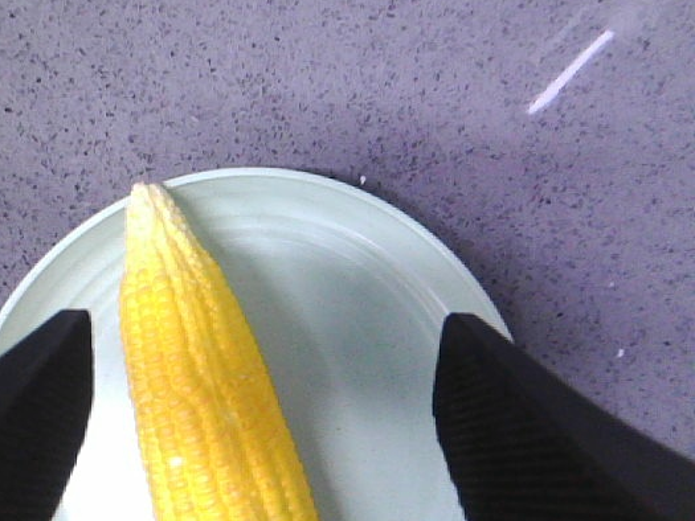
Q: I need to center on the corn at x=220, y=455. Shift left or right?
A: left
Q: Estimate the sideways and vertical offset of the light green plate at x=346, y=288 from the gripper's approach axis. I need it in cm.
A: 2.9 centimetres right, 4.8 centimetres down
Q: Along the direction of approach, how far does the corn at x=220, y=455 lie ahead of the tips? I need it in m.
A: about 0.053 metres
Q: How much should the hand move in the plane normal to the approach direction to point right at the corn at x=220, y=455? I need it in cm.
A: 1.5 centimetres left, 7.0 centimetres down
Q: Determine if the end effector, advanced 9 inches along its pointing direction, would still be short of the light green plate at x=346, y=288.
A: no
